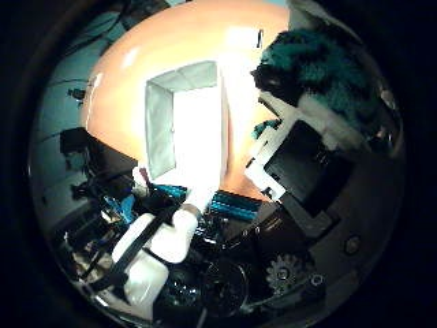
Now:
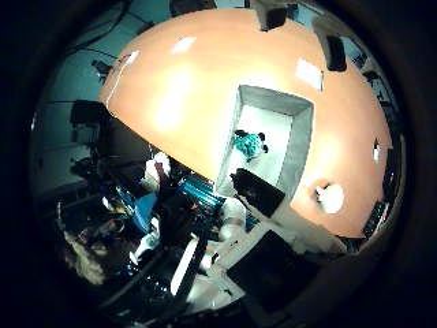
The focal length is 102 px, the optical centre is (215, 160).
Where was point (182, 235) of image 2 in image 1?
hidden
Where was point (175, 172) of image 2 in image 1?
hidden
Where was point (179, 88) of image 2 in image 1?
[130, 97]
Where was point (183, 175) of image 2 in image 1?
hidden
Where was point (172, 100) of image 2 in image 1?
[127, 110]
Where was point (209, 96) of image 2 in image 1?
hidden
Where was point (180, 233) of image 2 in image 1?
hidden
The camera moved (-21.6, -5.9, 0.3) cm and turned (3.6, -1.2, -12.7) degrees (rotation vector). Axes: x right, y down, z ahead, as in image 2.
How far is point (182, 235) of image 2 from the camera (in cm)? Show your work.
Match in image 1: hidden, so can't triangulate
Depth: about 107.1 cm
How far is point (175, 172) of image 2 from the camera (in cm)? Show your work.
Match in image 1: hidden, so can't triangulate
Depth: about 118.9 cm
